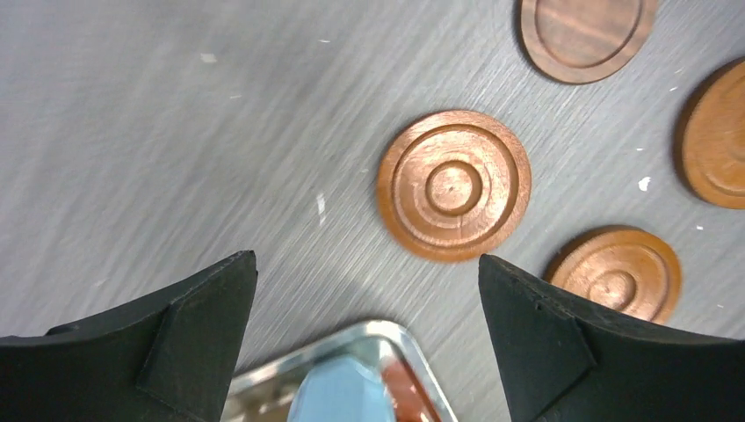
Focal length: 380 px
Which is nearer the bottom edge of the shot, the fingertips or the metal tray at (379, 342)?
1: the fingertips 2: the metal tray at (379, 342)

2

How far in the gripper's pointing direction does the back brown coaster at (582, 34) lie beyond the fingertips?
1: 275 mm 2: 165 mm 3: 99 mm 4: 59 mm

2

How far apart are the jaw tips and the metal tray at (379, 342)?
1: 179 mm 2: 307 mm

1

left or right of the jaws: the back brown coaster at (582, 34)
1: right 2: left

1

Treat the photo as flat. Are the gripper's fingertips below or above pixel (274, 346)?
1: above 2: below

1

